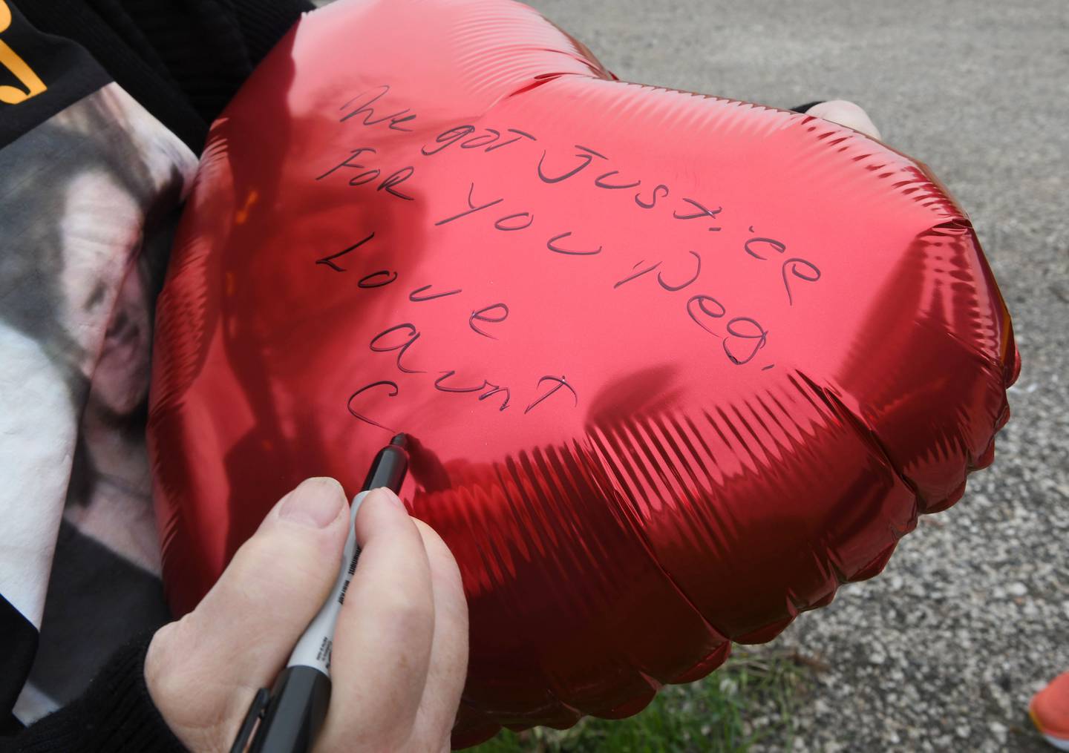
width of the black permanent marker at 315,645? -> 1.0 cm
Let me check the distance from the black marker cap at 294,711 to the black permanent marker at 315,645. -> 2.3 cm
